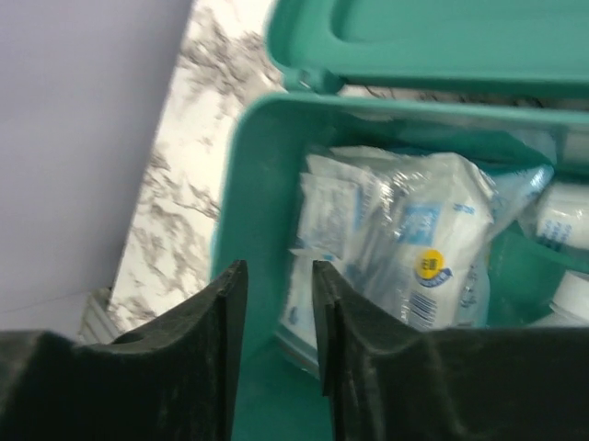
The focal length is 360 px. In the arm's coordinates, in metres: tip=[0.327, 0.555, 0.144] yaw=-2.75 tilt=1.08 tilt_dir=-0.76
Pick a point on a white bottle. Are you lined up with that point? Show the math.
White bottle: at (569, 305)
Going straight down, the gripper lands at: (389, 257)
Gap right in the image ≈ 0.096 m
Gap up in the image ≈ -0.019 m
Image right, in the arm's axes = (cos(yaw), sin(yaw)) = (cos(-2.75), sin(-2.75)) = (-0.924, -0.382)
Image up, in the arm's axes = (-sin(yaw), cos(yaw)) = (0.382, -0.924)
Move = gap right × image right + gap up × image up = 0.096 × (-0.924, -0.382) + (-0.019) × (0.382, -0.924) = (-0.096, -0.019) m
New position = tip + move = (0.327, 0.555) + (-0.096, -0.019) = (0.231, 0.536) m
Length of the move = √((-0.096)² + (-0.019)²) = 0.098 m
Lined up (within 0.02 m)? 0.098 ≥ 0.02, so no
